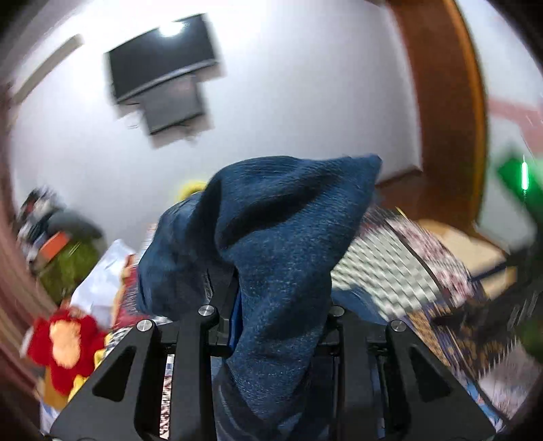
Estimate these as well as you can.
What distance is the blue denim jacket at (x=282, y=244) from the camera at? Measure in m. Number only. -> 0.068
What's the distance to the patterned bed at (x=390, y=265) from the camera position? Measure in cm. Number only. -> 32.1
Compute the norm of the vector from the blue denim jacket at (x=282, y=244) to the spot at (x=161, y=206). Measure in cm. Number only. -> 148.6
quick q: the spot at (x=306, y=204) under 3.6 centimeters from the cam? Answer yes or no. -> No
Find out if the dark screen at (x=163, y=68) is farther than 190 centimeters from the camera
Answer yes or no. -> No
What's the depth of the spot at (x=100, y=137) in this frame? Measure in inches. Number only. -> 39.0
